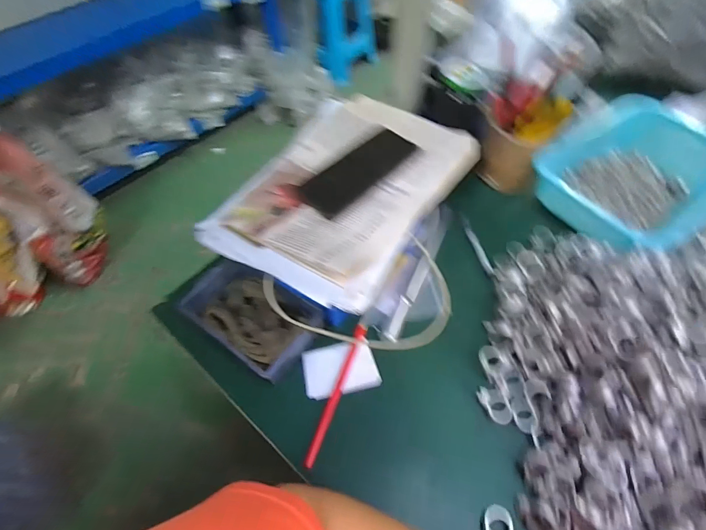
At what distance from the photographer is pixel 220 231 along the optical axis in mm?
407

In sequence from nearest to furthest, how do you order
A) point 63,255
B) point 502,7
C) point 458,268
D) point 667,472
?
point 667,472
point 458,268
point 502,7
point 63,255

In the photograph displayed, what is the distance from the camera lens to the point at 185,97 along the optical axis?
1.61 metres

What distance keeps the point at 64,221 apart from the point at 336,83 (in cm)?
143.0

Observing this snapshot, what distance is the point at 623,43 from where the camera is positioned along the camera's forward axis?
65.1 cm

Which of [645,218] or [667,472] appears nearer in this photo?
[667,472]

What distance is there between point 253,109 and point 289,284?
1747 mm

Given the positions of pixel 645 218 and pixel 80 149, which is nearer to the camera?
pixel 645 218

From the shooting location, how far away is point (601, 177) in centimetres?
55.2

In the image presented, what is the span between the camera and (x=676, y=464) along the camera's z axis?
1.015 feet

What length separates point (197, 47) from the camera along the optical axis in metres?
1.56

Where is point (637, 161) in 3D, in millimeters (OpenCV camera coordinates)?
(445, -161, 551)

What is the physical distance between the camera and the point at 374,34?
1.97 m

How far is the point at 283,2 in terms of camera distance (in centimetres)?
160.2

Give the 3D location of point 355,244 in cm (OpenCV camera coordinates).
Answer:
(0.3, -2.2, 38.0)

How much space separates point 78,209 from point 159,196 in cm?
37.6

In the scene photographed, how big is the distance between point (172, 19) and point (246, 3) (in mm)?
317

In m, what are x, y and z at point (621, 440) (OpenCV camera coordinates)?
(0.256, 0.167, 0.337)

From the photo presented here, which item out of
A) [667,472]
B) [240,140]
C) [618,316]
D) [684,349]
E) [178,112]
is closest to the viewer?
[667,472]

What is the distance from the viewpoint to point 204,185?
1.81 meters

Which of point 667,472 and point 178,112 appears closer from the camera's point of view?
point 667,472

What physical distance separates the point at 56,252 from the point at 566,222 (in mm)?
1653

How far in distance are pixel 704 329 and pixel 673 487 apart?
0.501 ft
